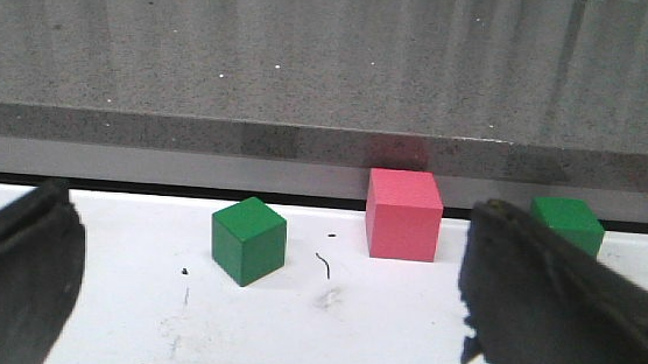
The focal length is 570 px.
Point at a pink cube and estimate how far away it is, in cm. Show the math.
Pixel: (405, 203)
Edge pixels: (400, 258), (407, 170)
Size in pixels = √((407 − 400)² + (258 − 170)²) = 88 px
True size ≈ 8.1 cm
Depth = focal length × true size ÷ size in pixels = 570 × 8.1 ÷ 88 = 52.5 cm
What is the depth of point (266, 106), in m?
0.594
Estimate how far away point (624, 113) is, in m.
0.623
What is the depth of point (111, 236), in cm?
54.0
